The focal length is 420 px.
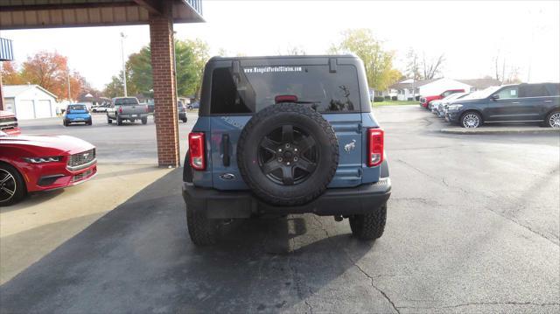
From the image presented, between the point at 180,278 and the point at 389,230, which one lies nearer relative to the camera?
the point at 180,278

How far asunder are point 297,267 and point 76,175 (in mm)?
4714

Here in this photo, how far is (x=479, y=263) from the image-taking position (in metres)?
3.93

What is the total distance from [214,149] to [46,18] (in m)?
10.2

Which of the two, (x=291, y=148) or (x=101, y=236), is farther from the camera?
(x=101, y=236)

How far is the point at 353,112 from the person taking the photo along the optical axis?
12.9 feet

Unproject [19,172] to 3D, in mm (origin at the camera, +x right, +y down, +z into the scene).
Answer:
(-3984, 241, 6371)

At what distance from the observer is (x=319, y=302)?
127 inches

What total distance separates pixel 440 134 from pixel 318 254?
554 inches

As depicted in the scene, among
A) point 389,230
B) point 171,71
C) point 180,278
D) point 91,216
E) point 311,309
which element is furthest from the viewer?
point 171,71

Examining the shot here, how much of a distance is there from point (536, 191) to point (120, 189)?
7.20 m

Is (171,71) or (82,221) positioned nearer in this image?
(82,221)

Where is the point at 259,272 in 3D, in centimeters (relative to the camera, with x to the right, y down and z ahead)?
(-19, 106, 384)

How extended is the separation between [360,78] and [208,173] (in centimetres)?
172

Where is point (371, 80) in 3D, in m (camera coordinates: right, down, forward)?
(17.40, -14.48, 79.19)

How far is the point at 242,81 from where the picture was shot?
3963 mm

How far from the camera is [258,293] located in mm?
3406

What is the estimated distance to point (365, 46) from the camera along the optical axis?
78.7 meters

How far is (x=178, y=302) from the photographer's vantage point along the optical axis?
3.28 meters

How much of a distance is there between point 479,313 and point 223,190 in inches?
91.2

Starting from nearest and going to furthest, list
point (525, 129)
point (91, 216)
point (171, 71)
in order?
point (91, 216) → point (171, 71) → point (525, 129)

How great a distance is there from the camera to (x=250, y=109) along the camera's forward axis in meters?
3.90

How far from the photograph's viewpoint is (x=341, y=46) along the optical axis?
79.5m
